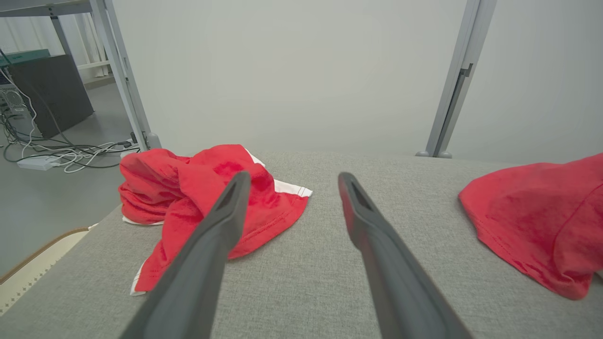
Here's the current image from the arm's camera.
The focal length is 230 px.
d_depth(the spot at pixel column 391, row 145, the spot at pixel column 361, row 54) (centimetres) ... 11.5
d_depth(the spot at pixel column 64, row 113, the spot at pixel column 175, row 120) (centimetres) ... 61.6
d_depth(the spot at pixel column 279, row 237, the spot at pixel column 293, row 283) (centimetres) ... 4.7
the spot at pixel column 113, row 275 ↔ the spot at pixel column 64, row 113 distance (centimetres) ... 185.7
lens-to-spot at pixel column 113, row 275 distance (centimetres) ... 23.1
